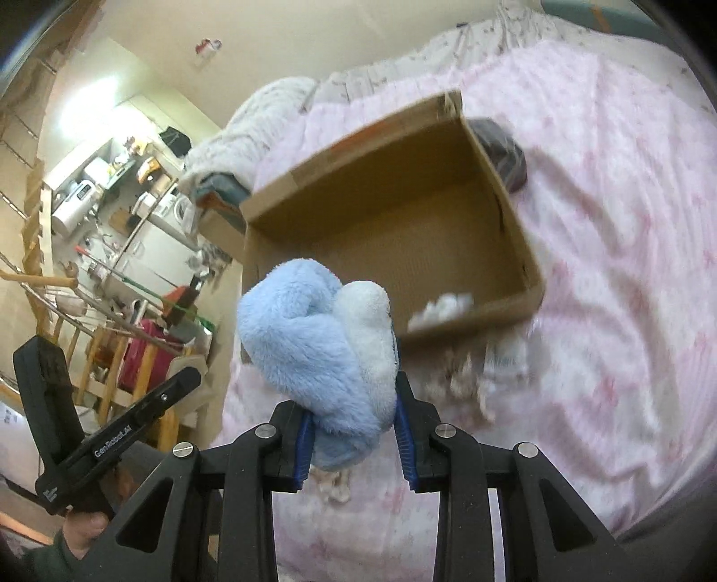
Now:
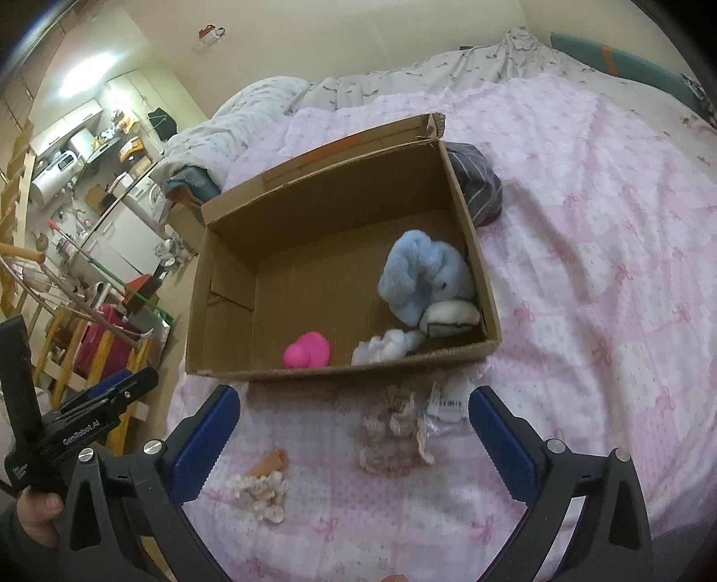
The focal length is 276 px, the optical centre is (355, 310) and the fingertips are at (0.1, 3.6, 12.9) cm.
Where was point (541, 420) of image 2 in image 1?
[591, 370]
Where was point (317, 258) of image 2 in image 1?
[359, 242]
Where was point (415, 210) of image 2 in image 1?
[447, 185]
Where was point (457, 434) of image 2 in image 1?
[514, 391]
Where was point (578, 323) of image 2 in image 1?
[613, 276]
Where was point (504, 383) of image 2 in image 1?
[553, 338]
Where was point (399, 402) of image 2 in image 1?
[457, 365]
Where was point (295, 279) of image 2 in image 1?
[340, 263]
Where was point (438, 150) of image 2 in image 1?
[460, 126]
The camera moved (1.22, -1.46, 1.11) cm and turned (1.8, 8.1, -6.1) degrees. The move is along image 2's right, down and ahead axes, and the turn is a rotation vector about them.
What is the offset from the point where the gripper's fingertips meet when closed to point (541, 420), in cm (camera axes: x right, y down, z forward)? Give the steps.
Same point in image 1: (591, 370)
Lens distortion: too large to triangulate
Estimated depth ≈ 16.3 cm
Right of the camera ≈ 14.1 cm
Down from the camera ≈ 8.4 cm
From the fingertips = (right, down, depth) − fingertips = (14.1, 8.4, 16.3) − (0.1, 3.6, 12.9) = (14.0, 4.8, 3.4) cm
Would closing now pinch that exact spot? no
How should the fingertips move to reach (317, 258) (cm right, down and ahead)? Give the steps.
Same point in image 1: (359, 242)
Lens distortion: too large to triangulate
Estimated depth ≈ 34.0 cm
Right of the camera ≈ -4.8 cm
Down from the camera ≈ -6.5 cm
From the fingertips = (right, down, depth) − fingertips = (-4.8, -6.5, 34.0) − (0.1, 3.6, 12.9) = (-4.9, -10.1, 21.1) cm
Would closing now pinch that exact spot? no
